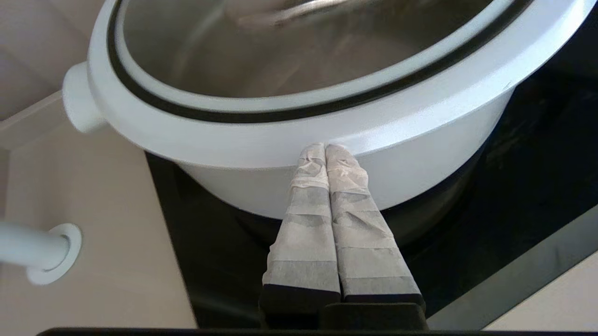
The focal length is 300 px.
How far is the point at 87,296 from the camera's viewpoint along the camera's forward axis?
258mm

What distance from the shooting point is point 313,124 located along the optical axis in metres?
0.13

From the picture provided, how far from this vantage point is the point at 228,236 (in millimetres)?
253

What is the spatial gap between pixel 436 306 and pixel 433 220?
0.195 ft

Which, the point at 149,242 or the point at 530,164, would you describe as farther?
the point at 149,242

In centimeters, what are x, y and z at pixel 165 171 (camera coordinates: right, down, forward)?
(-13.4, 0.1, 30.2)

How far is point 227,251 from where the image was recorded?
9.71 inches

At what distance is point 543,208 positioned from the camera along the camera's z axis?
210mm

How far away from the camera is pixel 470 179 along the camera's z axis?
0.757 feet

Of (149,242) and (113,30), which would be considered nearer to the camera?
(113,30)

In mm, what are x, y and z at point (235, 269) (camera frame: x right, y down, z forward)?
(-50, 77, 238)

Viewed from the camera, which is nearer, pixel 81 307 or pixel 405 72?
pixel 405 72

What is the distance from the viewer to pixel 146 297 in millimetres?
245

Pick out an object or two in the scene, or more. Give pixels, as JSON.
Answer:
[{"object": "lid", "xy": [280, 55]}]

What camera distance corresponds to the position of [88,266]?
0.27 metres

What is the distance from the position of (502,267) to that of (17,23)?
1.647ft

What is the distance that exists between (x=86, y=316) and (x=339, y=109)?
27.1 cm

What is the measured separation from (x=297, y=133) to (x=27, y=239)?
0.888 ft
